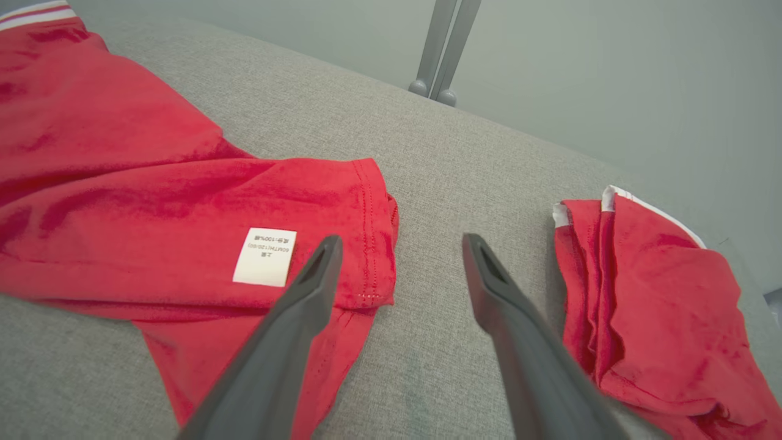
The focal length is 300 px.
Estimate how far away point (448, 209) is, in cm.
25.6
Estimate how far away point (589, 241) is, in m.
0.22
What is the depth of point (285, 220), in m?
0.19
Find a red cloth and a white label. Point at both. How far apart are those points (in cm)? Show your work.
Red cloth: at (137, 197), depth ≈ 17.1 cm
White label: at (267, 249), depth ≈ 16.3 cm
Offset across the image ≈ 8.6 cm
Depth offset = 17.1 − 16.3 = 0.8 cm
Straight-line distance = √(offset across the image² + depth offset²) = √(8.6² + 0.8²) = 8.6 cm
